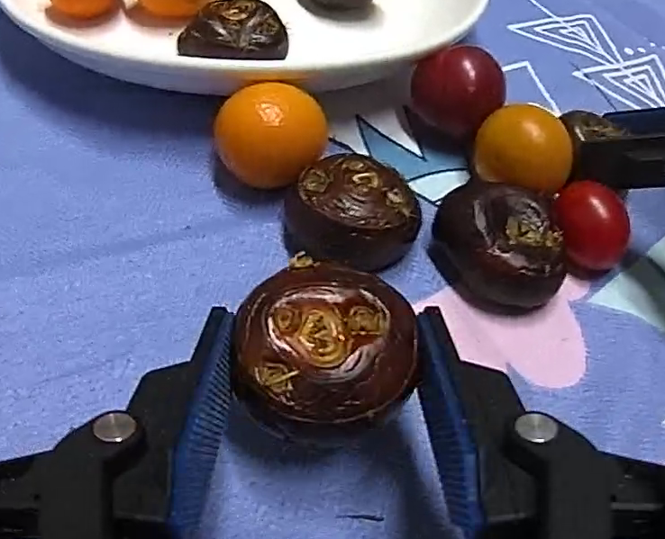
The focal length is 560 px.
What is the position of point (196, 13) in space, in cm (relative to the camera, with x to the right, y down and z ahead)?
(-5.6, -10.4, 20.6)

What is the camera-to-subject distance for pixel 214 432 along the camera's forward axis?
0.100m

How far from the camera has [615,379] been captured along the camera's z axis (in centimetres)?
15.6

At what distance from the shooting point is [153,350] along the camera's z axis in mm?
147

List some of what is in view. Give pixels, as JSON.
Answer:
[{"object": "dark brown water chestnut", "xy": [325, 354]}]

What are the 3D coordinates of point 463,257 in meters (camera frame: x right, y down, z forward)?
(0.039, -0.003, 0.163)

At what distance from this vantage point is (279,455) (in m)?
0.134

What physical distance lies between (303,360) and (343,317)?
1.3 cm

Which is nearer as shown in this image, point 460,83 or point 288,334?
point 288,334

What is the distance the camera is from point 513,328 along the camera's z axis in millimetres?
165

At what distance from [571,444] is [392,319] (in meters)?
0.048

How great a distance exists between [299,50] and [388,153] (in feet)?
0.217

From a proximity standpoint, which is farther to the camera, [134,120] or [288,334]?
[134,120]

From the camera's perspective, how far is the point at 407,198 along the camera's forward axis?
0.168 metres

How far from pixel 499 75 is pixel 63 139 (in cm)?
17.1

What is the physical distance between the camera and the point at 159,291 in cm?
15.8

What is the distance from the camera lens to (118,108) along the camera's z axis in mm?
202

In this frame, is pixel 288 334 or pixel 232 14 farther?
pixel 232 14
